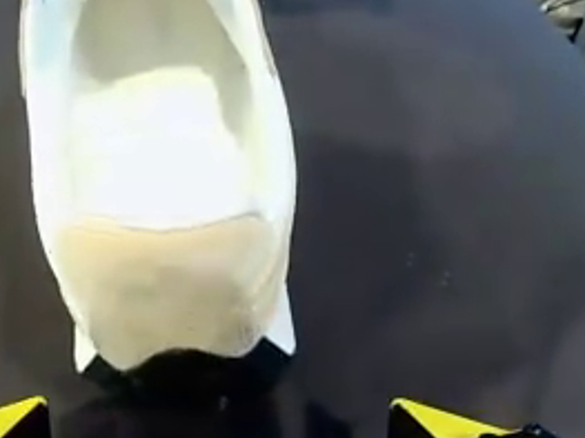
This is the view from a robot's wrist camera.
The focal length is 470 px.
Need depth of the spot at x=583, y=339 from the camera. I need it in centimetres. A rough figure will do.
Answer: 23 cm
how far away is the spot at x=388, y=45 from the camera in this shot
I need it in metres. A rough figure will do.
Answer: 0.31 m
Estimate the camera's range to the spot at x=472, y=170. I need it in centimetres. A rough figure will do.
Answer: 27 cm
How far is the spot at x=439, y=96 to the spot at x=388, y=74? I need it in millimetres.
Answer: 37 mm
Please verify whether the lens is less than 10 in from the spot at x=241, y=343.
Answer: yes
